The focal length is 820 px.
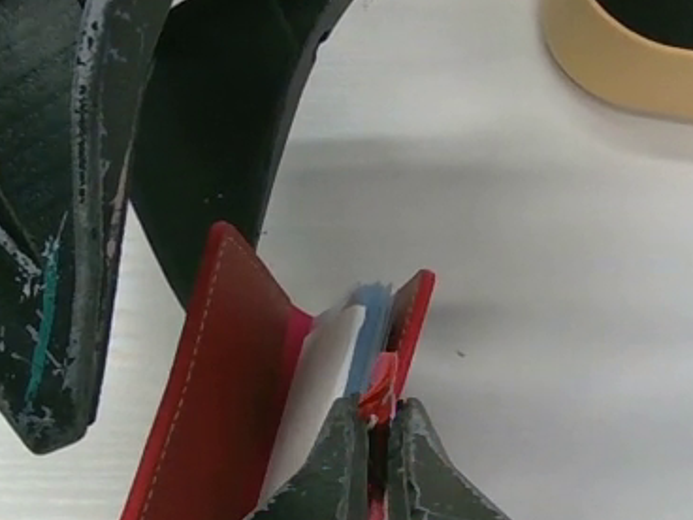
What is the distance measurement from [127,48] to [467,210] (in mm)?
169

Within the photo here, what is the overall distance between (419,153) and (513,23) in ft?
0.212

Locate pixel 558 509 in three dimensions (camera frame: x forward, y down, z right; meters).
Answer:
(0.243, 0.077, 0.066)

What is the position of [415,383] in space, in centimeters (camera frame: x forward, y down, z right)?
(25.6, 3.9, 2.2)

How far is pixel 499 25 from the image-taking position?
302mm

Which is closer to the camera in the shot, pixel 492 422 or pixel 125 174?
pixel 125 174

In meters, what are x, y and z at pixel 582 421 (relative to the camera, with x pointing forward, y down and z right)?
(0.253, 0.051, 0.076)

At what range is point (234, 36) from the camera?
20.5cm

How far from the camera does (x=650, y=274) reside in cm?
27.1

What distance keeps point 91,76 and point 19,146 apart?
23mm

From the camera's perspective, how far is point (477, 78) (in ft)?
0.967

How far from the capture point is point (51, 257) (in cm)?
14.2

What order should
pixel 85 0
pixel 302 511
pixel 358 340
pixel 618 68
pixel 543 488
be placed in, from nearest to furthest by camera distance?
pixel 302 511
pixel 85 0
pixel 358 340
pixel 543 488
pixel 618 68

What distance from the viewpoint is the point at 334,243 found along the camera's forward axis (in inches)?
10.67

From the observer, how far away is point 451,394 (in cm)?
25.5

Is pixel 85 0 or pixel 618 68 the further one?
pixel 618 68

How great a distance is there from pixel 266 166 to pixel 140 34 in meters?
0.085

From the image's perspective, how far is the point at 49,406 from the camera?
15.0 centimetres

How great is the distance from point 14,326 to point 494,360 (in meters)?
0.156

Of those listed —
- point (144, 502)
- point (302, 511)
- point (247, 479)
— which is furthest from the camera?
point (247, 479)

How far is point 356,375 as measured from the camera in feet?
0.589

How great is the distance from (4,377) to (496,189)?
0.585 feet

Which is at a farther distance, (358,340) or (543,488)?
(543,488)
